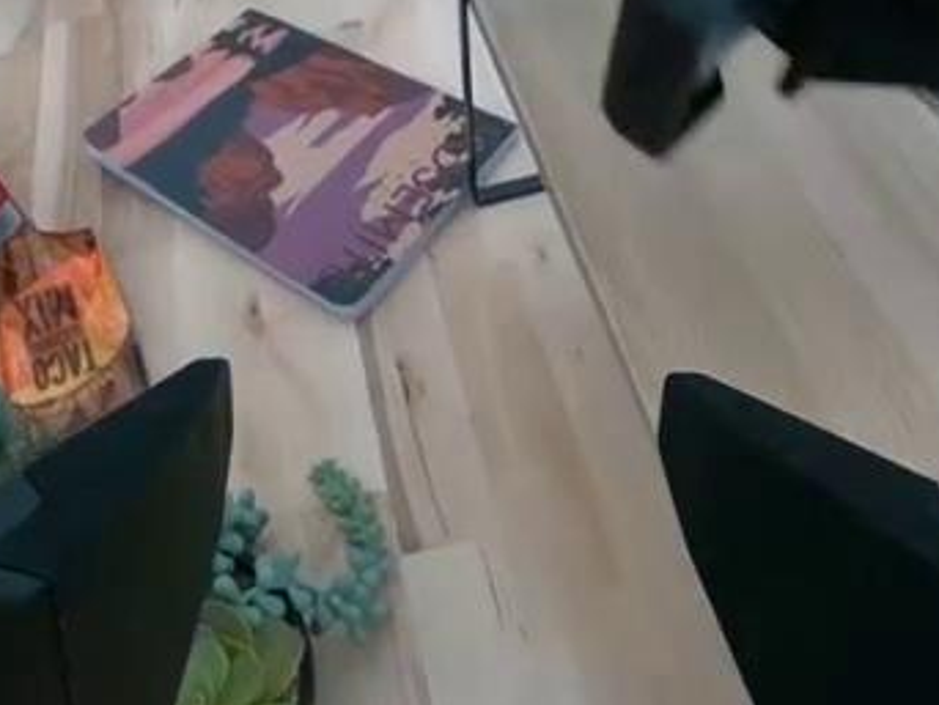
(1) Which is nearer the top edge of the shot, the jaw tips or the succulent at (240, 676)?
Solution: The jaw tips.
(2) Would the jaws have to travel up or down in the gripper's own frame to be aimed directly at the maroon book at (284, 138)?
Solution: Down.
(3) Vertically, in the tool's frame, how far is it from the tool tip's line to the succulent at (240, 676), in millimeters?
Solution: Down: 173 mm.
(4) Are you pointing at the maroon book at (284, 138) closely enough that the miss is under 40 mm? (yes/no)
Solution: No.
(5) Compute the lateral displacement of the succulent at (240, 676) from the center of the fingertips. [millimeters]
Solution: Left: 53 mm.
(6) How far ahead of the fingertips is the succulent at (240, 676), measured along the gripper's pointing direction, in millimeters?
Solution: 123 mm.
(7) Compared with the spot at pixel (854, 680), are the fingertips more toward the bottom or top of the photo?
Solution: Top.
